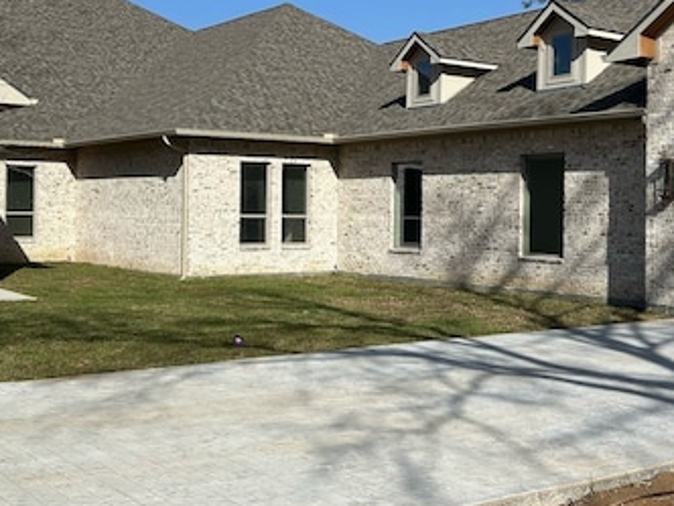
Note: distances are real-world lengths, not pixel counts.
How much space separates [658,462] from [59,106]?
72.1 feet

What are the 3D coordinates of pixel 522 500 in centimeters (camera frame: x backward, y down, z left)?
(-622, 152, -114)

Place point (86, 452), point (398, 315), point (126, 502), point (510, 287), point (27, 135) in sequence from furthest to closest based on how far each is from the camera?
point (27, 135) > point (510, 287) > point (398, 315) > point (86, 452) > point (126, 502)

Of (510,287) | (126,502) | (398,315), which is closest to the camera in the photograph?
(126,502)

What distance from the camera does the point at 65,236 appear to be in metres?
26.2

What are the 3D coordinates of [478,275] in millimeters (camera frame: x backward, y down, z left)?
(-20468, 447, -2889)

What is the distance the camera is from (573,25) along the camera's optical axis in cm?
1859

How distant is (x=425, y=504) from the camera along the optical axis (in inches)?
237

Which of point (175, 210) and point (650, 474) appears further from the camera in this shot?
point (175, 210)

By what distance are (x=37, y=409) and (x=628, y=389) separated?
556 centimetres

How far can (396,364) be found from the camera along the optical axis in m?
11.2

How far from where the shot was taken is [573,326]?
15.1 metres

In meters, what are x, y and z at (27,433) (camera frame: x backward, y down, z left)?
(-7.86, 1.40, 2.41)

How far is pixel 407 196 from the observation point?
22579mm

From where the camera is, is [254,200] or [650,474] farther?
[254,200]

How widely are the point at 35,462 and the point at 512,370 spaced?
5.52 metres

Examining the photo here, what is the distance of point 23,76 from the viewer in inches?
1030

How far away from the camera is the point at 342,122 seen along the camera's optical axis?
23.9m

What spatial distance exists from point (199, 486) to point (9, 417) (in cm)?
275

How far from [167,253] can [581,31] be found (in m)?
10.1

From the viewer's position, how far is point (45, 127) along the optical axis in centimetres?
2526

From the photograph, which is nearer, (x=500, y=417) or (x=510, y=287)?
(x=500, y=417)

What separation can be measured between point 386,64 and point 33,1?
10524 millimetres
